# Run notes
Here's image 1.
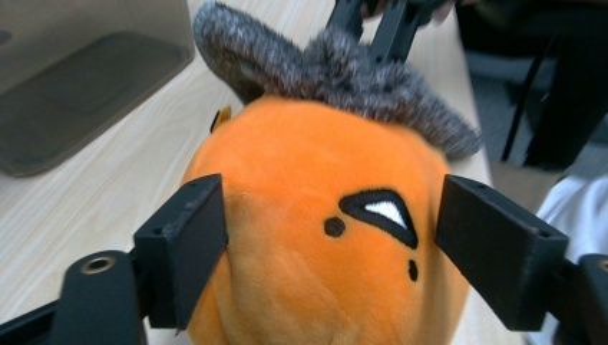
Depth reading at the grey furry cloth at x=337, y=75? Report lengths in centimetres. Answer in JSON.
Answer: {"estimate_cm": 12.5}
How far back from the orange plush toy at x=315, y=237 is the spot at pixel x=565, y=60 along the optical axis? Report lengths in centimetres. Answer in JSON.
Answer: {"estimate_cm": 26.6}
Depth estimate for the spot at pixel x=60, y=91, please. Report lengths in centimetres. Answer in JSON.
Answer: {"estimate_cm": 27.9}
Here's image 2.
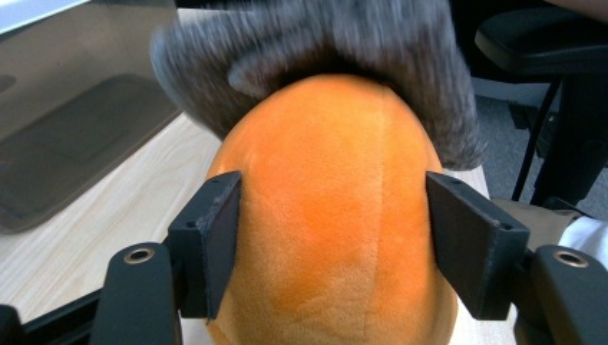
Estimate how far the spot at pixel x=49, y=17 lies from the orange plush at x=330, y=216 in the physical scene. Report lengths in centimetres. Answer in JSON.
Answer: {"estimate_cm": 19.9}
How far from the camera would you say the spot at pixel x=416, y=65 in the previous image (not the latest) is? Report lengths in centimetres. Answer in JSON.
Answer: {"estimate_cm": 30.8}
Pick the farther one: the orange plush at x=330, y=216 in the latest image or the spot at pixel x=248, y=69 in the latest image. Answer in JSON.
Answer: {"estimate": "spot at pixel x=248, y=69 in the latest image"}
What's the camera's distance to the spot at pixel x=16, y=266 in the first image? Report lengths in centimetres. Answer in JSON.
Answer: {"estimate_cm": 18.0}
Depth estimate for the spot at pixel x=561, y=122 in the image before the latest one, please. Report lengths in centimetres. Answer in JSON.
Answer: {"estimate_cm": 40.6}
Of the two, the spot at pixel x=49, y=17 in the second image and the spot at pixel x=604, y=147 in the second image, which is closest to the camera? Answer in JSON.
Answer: {"estimate": "spot at pixel x=49, y=17 in the second image"}
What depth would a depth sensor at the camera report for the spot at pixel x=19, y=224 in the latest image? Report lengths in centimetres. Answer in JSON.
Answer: {"estimate_cm": 21.3}
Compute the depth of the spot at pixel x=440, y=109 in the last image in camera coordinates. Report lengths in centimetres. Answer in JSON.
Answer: {"estimate_cm": 12.1}
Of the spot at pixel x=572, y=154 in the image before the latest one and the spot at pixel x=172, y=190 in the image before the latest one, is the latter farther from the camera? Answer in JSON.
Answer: {"estimate": false}
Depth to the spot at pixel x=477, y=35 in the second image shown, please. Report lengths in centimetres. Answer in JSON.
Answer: {"estimate_cm": 31.4}
